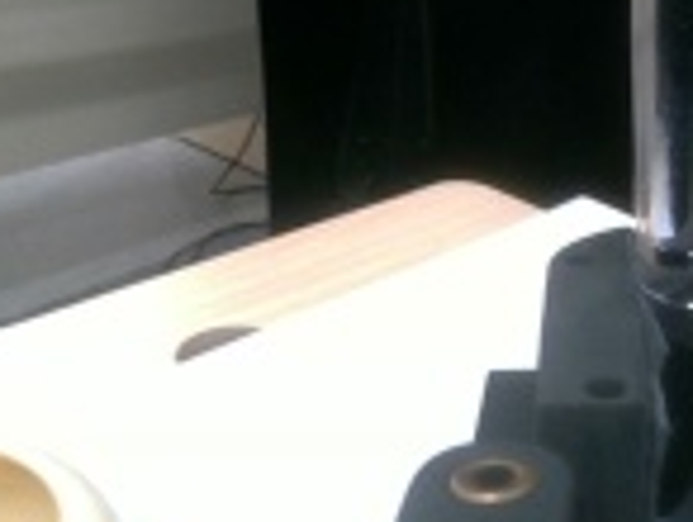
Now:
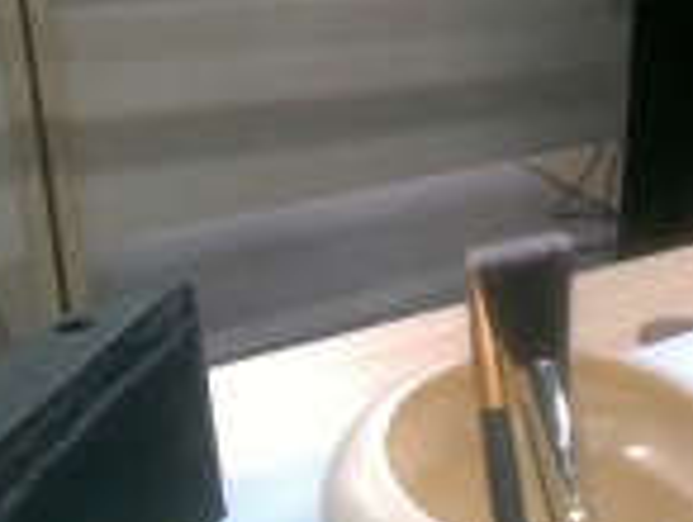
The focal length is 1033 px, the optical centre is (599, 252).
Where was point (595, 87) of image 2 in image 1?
[240, 55]
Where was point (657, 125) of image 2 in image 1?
[297, 95]
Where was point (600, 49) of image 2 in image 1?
[240, 14]
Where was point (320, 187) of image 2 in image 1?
out of view
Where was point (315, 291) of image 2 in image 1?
out of view
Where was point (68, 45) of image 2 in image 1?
out of view
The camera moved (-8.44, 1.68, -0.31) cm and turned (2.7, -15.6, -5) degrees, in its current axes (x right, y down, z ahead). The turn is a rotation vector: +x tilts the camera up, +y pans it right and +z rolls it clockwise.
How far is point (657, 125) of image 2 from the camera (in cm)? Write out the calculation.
Match in image 1: (297, 95)
Lens distortion: small
With the camera's turn undone = (297, 95) rotated by (-2.7, 15.6, 5) degrees = (599, 137)
Disparity in x = 599 - 657 = -58 px
Pixels from centre = 599 - 599 = 0 px
Depth = (focal length · move right - pixels from centre · move ahead) / disparity = (1033 · (-8.44) - 0 · (-0.31)) / (-58) = (-8718.52 - 0) / (-58) = -8718.52 / (-58) = 150.3 cm
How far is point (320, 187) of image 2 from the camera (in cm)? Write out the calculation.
Match in image 1: out of view, so can't triangulate
Depth ≈ 160.2 cm
